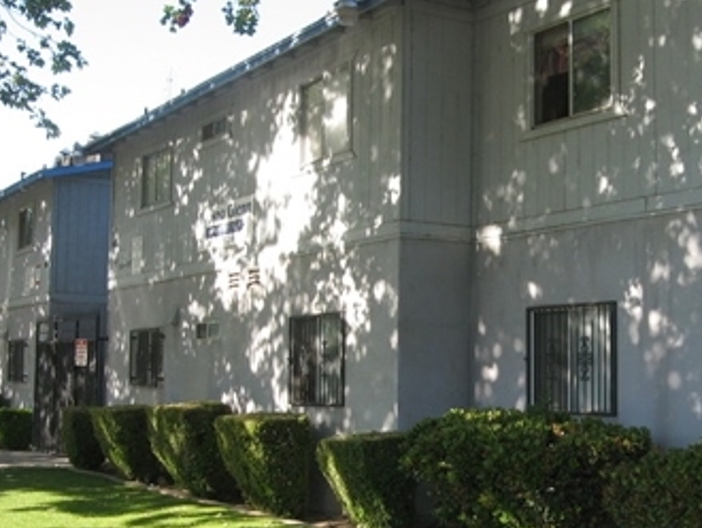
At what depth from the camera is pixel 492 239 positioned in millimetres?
11894

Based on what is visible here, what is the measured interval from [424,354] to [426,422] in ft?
4.47

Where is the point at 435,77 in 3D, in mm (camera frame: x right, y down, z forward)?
(957, -2103, 12286)

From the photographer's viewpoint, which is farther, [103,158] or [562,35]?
[103,158]

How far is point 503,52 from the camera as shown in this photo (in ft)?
39.7

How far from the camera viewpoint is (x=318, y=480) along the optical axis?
13125 mm

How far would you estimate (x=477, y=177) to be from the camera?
12317 millimetres

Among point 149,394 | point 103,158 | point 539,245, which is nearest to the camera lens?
point 539,245

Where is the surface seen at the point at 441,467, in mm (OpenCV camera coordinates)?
(839, 1888, 9970)

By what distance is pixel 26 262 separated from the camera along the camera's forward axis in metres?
25.8

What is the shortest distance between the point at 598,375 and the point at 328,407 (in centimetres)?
380

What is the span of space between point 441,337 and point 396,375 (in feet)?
2.30

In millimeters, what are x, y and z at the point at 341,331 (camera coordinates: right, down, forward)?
(-105, 797, 12906)

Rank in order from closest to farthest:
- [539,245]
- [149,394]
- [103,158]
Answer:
[539,245], [149,394], [103,158]

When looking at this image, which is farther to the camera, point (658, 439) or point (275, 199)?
point (275, 199)

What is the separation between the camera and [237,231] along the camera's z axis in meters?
15.6

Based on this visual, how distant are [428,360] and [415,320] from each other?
0.47 metres

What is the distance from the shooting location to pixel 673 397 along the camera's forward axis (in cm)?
938

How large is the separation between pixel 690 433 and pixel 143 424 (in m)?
9.58

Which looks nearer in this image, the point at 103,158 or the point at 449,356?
the point at 449,356

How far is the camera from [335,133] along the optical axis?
13.4 metres

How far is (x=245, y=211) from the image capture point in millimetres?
15390

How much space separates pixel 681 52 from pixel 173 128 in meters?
10.1
